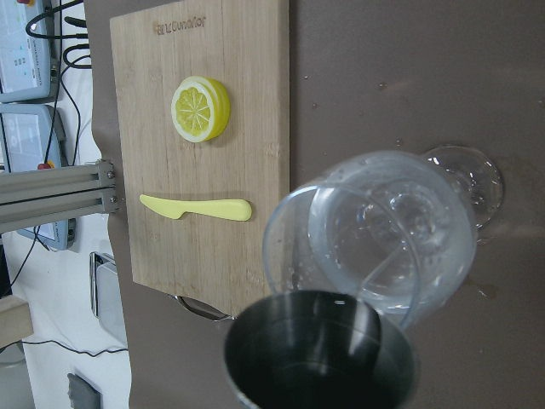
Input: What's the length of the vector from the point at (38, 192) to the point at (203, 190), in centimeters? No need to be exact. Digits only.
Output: 20
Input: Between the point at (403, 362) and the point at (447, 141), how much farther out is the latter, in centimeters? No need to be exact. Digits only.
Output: 14
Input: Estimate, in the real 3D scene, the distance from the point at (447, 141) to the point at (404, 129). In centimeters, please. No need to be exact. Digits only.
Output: 3
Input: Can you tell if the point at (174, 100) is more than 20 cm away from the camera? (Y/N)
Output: Y
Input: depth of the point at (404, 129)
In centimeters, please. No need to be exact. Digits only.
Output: 31
